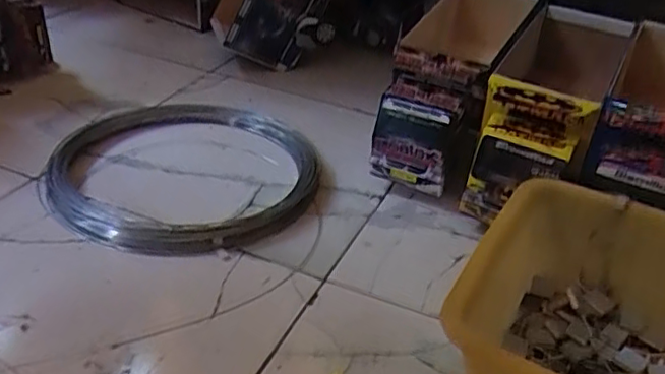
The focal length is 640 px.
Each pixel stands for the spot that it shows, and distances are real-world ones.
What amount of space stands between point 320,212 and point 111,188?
260 mm

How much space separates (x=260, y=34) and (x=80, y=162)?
39.9 cm

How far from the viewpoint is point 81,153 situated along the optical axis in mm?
826

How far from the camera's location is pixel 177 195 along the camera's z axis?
78.9 cm

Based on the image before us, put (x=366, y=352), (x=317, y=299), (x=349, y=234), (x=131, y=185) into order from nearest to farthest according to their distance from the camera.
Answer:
(x=366, y=352) < (x=317, y=299) < (x=349, y=234) < (x=131, y=185)

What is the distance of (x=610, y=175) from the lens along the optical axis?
0.658 meters

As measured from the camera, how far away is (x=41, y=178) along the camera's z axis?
0.774 m

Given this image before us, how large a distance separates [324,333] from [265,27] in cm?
62.8

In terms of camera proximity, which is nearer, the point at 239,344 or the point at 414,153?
the point at 239,344

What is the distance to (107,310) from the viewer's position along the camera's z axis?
0.606 metres

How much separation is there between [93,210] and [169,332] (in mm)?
195

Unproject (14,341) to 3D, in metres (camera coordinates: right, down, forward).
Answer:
(-0.284, 0.139, 0.573)

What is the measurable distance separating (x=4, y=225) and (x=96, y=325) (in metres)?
0.202

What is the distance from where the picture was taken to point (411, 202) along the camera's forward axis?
0.774 m

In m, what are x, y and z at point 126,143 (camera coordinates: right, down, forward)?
(-0.269, -0.056, 0.836)

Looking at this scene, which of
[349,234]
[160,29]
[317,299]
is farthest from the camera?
[160,29]

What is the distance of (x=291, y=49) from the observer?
1.135m

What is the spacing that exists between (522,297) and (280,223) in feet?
0.923

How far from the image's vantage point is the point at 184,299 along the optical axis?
2.054 ft

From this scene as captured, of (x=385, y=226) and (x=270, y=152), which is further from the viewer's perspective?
(x=270, y=152)

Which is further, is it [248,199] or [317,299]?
[248,199]

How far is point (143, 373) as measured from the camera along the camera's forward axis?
55.0 centimetres

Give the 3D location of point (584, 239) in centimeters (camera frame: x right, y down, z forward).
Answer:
(23.5, 4.9, 59.8)
